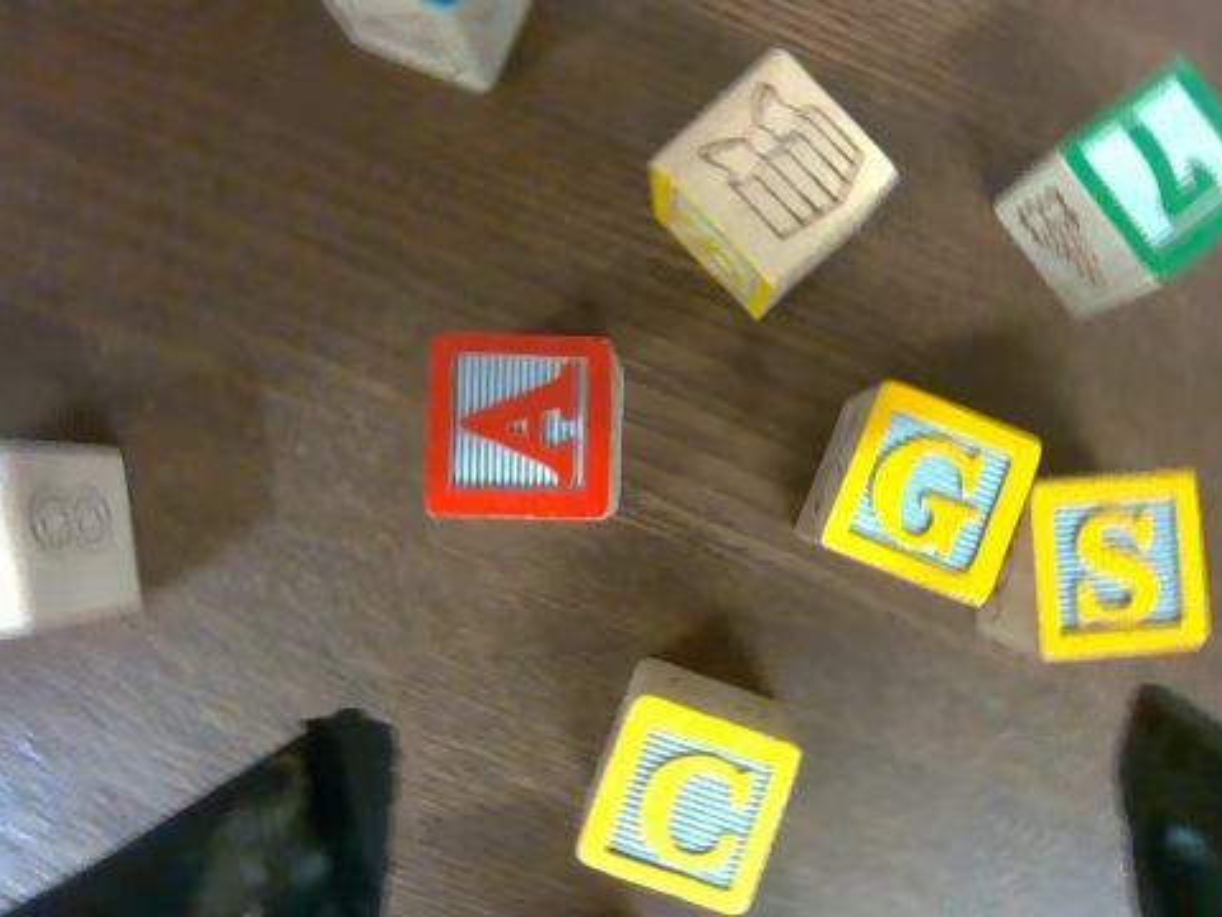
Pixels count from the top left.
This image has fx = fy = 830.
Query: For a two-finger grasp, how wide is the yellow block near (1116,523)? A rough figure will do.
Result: Roughly 30 mm.
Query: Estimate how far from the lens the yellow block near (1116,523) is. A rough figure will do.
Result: Roughly 143 mm.
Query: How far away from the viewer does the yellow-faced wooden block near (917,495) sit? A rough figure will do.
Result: Roughly 141 mm.
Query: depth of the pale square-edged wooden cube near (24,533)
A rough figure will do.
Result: Roughly 133 mm.
